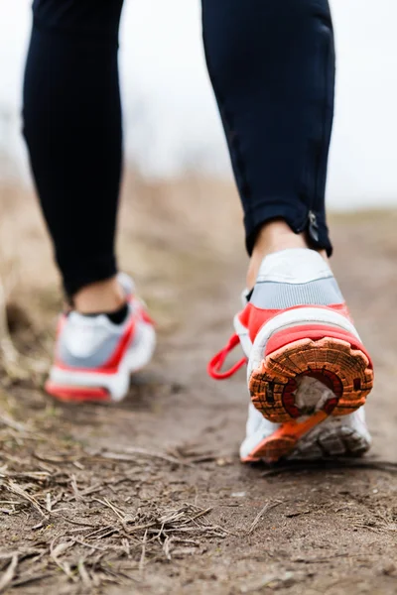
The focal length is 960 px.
Question: Set the gripper width for the legging cuff at (291, 218): how wide is it? Tell me briefly.
Answer: Width-wise, the legging cuff at (291, 218) comes in at 6.6 centimeters.

Question: What's the minimum gripper opening that fits around the running shoe at (298, 350)? Use a full sentence.
Answer: The physical width of the running shoe at (298, 350) comes out to 11.5 centimeters.

Question: I'm curious how wide the orange shoe sole at (316, 364) is. Tell me briefly.
Answer: The orange shoe sole at (316, 364) measures 9.0 centimeters across.

Question: So which is further, the running shoe at (298, 350) or the shoe sole at (310, 443)? Use a full sentence.
Answer: Between the running shoe at (298, 350) and the shoe sole at (310, 443), the one lying at greater depth is the shoe sole.

